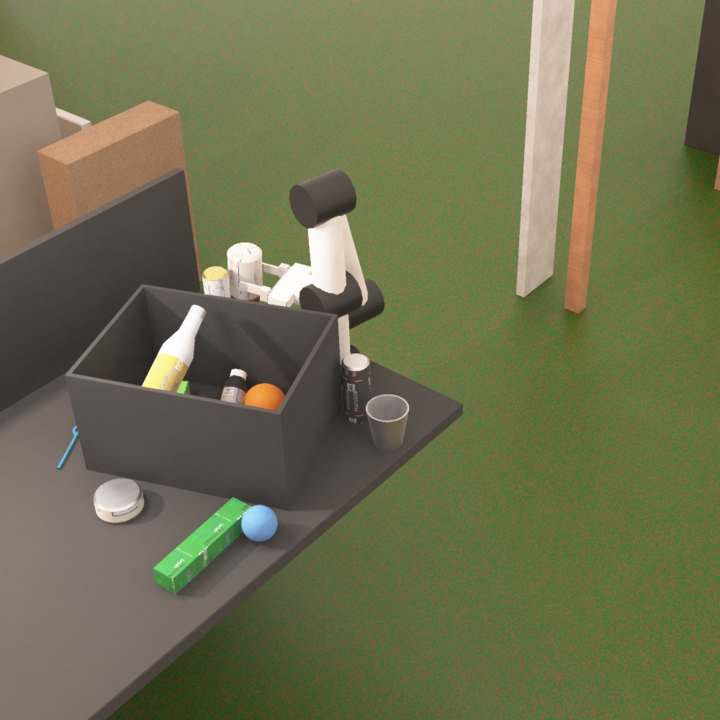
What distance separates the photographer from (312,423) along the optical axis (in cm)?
208.9

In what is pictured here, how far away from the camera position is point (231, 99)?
5.057 m

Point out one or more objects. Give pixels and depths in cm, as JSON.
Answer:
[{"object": "box", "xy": [201, 547], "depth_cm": 192.4}, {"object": "cup", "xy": [387, 420], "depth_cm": 210.6}]

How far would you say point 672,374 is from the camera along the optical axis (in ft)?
11.155

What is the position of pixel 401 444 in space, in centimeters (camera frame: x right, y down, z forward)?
(7.8, 15.9, 217.2)

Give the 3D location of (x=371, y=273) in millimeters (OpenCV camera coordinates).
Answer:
(37, -289, 3888)

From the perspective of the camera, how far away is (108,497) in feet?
6.663

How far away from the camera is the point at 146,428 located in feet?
6.651

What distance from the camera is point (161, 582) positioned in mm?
1900

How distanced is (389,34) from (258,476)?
4.020m

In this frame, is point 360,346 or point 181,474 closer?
point 181,474

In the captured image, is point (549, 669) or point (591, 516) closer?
point (549, 669)

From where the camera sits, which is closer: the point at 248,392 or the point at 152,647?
the point at 152,647

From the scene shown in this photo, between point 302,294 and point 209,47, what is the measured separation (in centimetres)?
361.2

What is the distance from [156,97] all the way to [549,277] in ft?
7.095

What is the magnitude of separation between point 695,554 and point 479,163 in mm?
2110

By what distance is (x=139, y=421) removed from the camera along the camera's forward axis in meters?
2.023

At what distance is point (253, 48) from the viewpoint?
5.512 m
